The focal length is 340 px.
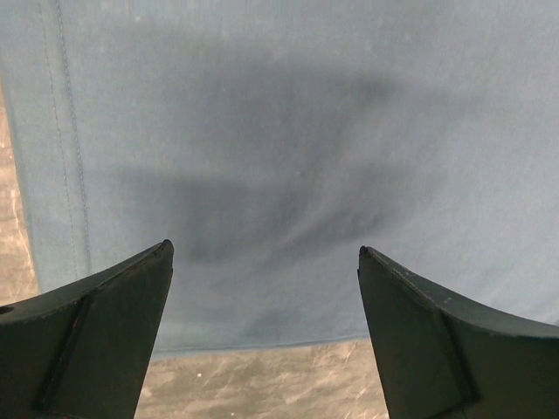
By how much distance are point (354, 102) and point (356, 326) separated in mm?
140

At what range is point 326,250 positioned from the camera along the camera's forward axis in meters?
0.196

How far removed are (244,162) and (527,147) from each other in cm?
16.2

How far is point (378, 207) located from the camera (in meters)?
0.191

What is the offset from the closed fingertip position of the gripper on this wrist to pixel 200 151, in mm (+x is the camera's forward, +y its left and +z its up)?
(13, 31, 46)

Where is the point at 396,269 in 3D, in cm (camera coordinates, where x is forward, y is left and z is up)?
(11.3, -3.9, -1.9)

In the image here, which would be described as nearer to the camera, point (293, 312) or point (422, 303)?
point (422, 303)

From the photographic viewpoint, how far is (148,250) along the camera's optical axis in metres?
0.132

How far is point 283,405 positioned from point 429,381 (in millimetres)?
188

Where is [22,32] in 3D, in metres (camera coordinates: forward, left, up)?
(0.133, 0.101, 0.071)

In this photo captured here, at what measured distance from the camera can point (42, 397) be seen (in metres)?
0.071

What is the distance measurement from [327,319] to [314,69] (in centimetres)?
14.7

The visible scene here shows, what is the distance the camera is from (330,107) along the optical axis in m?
0.166

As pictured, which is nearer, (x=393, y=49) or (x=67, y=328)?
(x=67, y=328)

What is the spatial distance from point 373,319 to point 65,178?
0.484 feet

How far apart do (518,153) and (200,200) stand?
181mm

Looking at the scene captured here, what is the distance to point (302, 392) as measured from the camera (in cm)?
23.7

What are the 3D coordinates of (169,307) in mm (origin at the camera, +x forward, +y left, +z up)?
(192, 61, -54)

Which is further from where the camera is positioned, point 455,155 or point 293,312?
point 293,312

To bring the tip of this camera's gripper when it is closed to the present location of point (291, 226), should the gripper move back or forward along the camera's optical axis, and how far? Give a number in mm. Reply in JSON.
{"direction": "forward", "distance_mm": 37}

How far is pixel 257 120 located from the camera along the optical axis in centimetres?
16.2

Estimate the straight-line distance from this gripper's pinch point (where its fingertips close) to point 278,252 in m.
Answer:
0.042

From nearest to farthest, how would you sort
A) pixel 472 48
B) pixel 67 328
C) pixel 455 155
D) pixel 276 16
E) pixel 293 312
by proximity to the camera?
pixel 67 328 < pixel 276 16 < pixel 472 48 < pixel 455 155 < pixel 293 312

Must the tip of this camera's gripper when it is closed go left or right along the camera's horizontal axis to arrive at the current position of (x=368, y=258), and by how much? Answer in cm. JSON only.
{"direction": "right", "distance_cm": 4.1}

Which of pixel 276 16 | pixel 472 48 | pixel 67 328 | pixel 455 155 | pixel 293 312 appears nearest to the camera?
pixel 67 328

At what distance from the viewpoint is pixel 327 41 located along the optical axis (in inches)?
6.08

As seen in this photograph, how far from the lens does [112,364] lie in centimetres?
9.7
